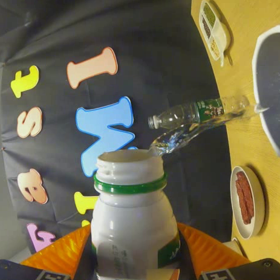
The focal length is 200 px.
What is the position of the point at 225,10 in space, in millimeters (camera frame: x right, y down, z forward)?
(172, -301, 290)

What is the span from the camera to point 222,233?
0.684m

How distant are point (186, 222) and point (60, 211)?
65.3 cm

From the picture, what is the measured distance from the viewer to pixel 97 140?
874 millimetres

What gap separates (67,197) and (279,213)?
0.929 m

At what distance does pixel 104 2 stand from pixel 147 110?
2.007ft

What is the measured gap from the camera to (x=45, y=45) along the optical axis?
88.2cm

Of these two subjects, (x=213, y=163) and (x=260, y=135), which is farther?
(x=213, y=163)

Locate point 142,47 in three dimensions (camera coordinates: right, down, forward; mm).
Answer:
(12, -478, 805)

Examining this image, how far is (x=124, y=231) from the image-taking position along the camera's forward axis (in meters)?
0.090

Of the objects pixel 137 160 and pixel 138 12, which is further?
pixel 138 12

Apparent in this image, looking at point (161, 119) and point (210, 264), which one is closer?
point (210, 264)

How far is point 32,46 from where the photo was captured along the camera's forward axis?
89.0 cm

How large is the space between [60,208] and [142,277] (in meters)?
1.009

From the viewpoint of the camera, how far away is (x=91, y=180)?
0.882 metres

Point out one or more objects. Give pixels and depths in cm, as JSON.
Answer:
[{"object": "bottle", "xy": [134, 235], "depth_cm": 8.9}]

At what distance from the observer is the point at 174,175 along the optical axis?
0.764m

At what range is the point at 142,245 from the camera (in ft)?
0.289
